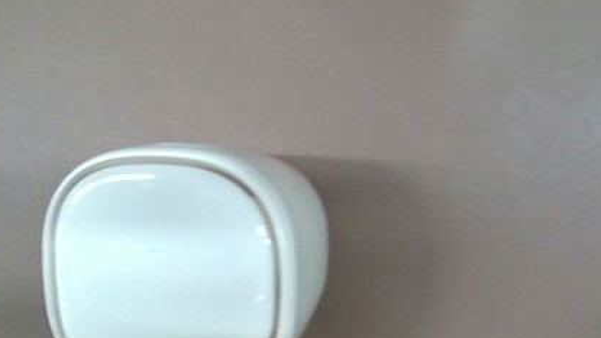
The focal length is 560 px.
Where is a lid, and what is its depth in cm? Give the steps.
Position in the image: (160, 258)
Edge pixels: (47, 282), (277, 282)
Size in the image = 277 - 47 = 230 px
Physical size ≈ 11.7 cm
Depth = focal length · physical size / size in the image = 560 · 11.7 / 230 = 28.5 cm
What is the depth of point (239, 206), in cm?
25.8
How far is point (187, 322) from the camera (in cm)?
27.1
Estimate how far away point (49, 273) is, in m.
0.28
